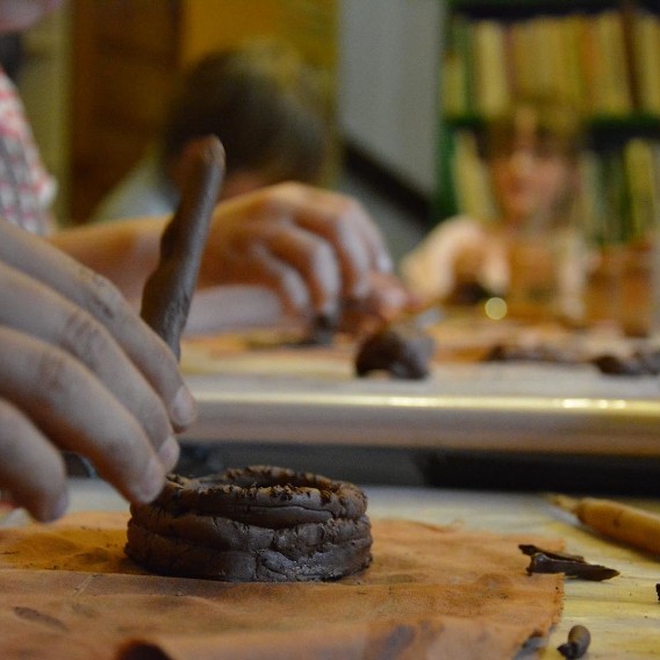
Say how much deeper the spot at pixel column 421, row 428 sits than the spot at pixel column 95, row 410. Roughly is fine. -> 327 mm.
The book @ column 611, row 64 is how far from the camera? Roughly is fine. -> 2685 mm.
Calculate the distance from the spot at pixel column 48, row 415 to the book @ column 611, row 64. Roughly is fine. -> 2135 mm.
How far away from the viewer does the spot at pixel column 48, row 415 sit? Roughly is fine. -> 655 mm.
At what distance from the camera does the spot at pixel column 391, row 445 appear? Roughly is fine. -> 994 mm.
